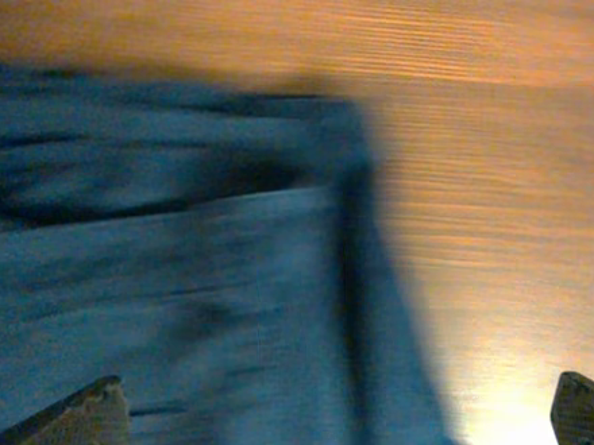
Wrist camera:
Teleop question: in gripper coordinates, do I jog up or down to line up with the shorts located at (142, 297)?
You'd move down.
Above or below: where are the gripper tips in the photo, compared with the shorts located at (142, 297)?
The gripper tips appear below the shorts located at (142, 297) in the photo.
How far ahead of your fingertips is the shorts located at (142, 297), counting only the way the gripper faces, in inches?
About 4.6 in.
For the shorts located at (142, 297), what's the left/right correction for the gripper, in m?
From here, 0.102 m to the left.
